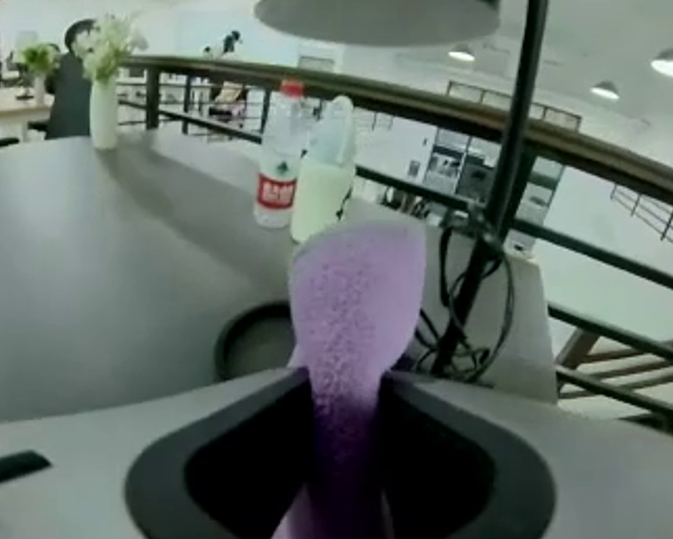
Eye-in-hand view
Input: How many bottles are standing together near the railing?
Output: Two bottles
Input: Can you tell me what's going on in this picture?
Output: A black gripper holds something soft and purple over a grey table with bottles and a vase of flowers, next to a railing in a bright indoor space.
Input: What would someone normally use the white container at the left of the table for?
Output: Holding flowers
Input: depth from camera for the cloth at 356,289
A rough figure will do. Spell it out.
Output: Four inches.
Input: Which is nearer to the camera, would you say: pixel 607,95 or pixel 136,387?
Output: Pixel 136,387.
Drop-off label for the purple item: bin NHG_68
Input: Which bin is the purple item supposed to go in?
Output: Bin NHG_68
